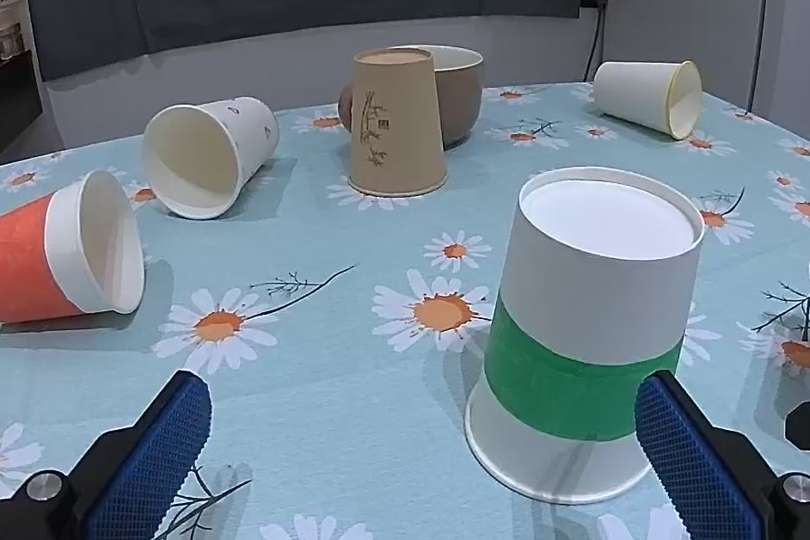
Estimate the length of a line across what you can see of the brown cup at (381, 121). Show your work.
Physical size ~ 5.7 cm
Endpoints: (351, 121), (438, 121)
Size in pixels = 438 - 351 = 87 px
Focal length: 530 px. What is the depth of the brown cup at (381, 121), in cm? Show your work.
Depth = focal length * physical size / size in pixels = 530 * 5.7 / 87 = 34.7 cm
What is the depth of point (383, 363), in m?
0.213
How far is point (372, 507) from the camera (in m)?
0.153
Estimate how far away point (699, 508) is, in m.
0.076
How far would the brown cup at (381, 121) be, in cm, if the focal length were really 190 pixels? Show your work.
Depth = focal length * physical size / size in pixels = 190 * 5.7 / 87 = 12.4 cm
